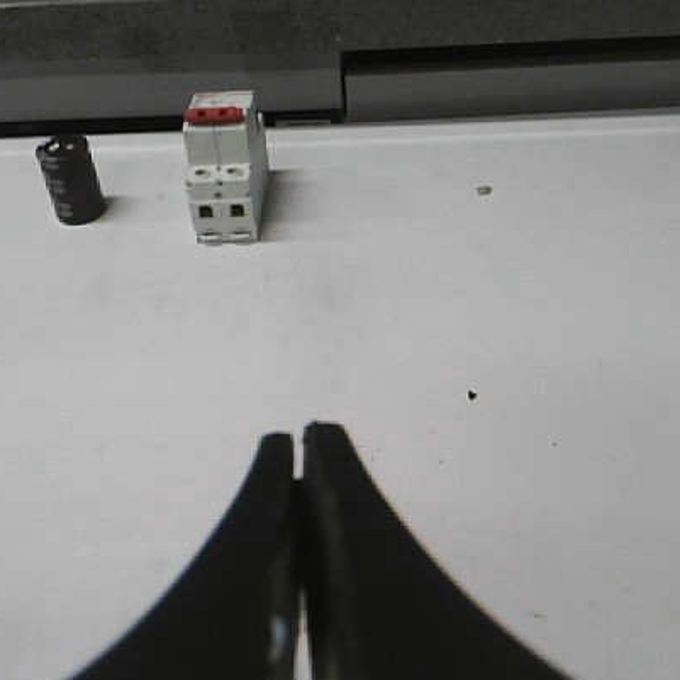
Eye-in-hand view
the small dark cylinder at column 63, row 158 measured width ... 0.028 m
